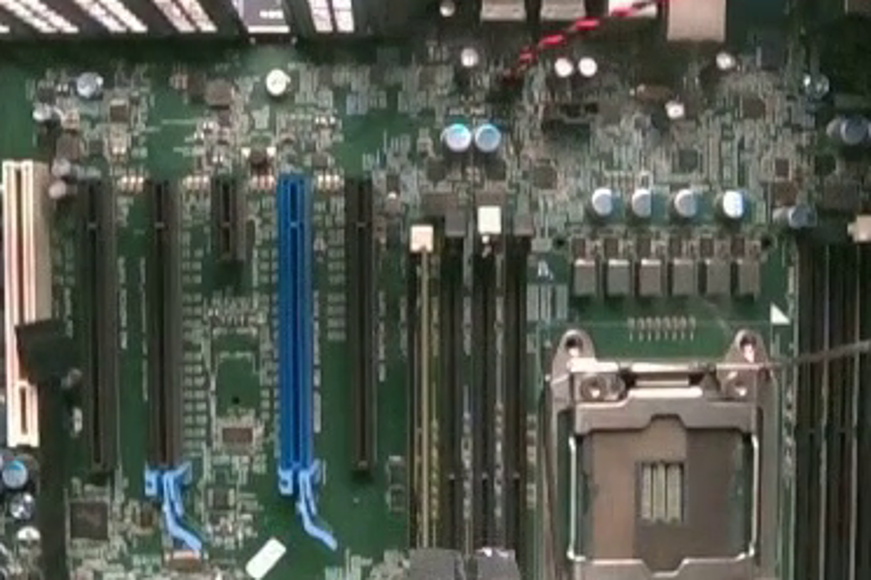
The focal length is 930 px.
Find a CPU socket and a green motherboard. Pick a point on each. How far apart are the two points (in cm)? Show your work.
CPU socket: at (659, 447), depth ≈ 29.3 cm
Green motherboard: at (368, 279), depth ≈ 28.5 cm
Difference in the image plane ≈ 10.6 cm
Depth difference = 29.3 − 28.5 = 0.8 cm
Straight-line distance = √(difference in the image plane² + depth difference²) = √(10.6² + 0.8²) = 10.6 cm
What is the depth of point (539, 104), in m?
0.291
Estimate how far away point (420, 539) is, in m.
0.292
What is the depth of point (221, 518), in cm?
29.3
